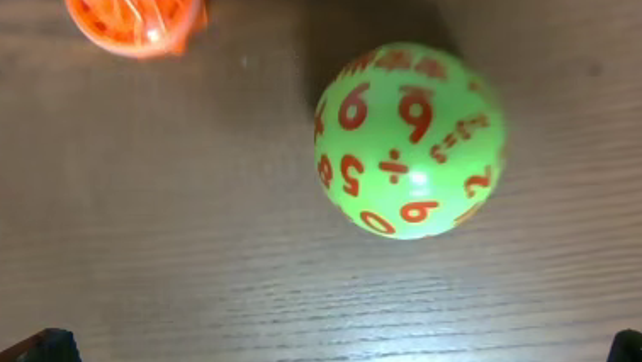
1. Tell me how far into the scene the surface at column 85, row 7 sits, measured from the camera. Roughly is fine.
approx. 21 centimetres
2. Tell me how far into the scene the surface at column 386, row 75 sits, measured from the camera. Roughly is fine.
approx. 17 centimetres
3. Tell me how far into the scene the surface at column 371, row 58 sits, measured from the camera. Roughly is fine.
approx. 18 centimetres
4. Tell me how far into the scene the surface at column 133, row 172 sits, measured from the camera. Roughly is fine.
approx. 23 centimetres
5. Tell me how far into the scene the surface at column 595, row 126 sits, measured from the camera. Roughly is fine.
approx. 22 centimetres
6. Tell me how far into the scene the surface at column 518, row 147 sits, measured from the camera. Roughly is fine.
approx. 22 centimetres
